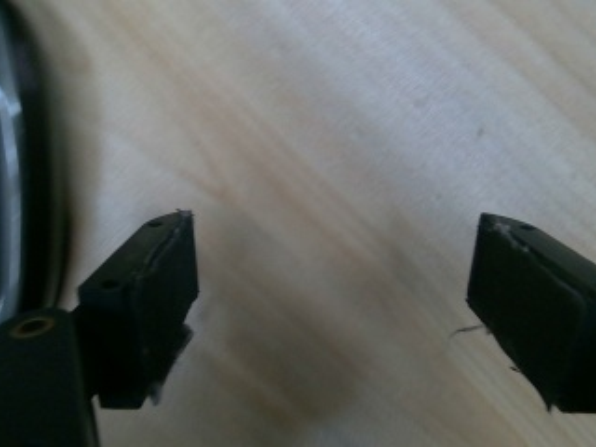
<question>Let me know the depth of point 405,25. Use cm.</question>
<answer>approx. 11 cm</answer>
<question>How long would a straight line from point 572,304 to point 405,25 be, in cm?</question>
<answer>approx. 9 cm</answer>
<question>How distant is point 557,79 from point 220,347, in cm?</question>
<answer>approx. 13 cm</answer>
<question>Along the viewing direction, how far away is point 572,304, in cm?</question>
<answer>approx. 7 cm</answer>
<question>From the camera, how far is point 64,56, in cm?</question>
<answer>approx. 11 cm</answer>
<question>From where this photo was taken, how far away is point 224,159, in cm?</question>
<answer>approx. 11 cm</answer>
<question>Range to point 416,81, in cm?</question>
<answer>approx. 12 cm</answer>
